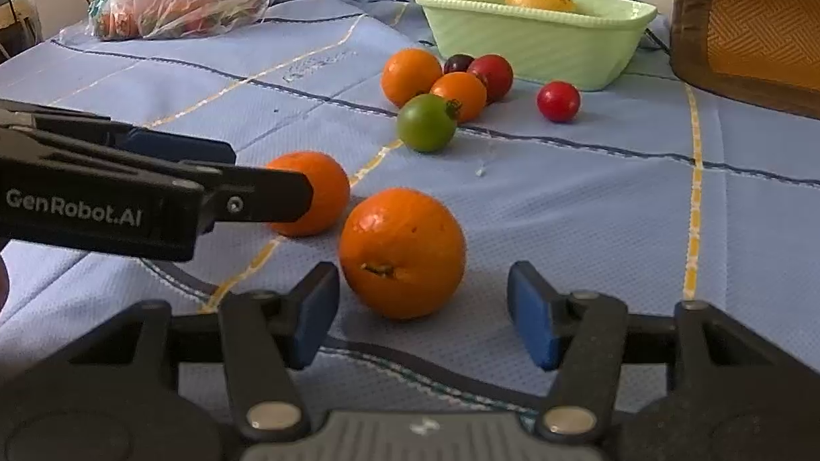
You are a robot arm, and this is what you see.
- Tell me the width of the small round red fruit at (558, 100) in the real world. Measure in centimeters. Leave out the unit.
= 2.6
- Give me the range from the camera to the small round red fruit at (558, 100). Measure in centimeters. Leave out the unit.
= 28.4
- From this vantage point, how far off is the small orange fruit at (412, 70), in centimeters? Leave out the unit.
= 29.4
